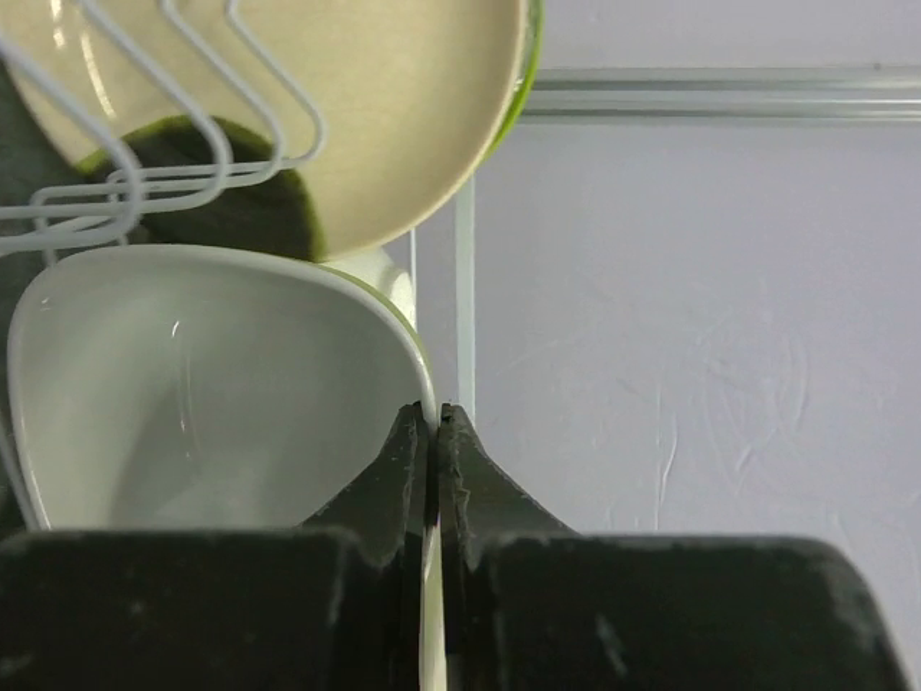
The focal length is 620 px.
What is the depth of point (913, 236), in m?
0.41
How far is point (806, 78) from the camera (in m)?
0.44
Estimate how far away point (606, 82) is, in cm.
46.6
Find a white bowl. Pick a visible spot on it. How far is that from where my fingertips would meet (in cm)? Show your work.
Where the fingertips would meet: at (434, 418), depth ≈ 15.0 cm
White bowl: at (218, 367), depth ≈ 16.6 cm
Ahead = object depth - fingertip depth = 16.6 - 15.0 = 1.6 cm
Right of the fingertips ≈ -5.8 cm
Down from the fingertips ≈ -1.1 cm
Straight-line distance = √(ahead² + right² + down²) = √(1.6² + (-5.8)² + (-1.1)²) = 6.1 cm
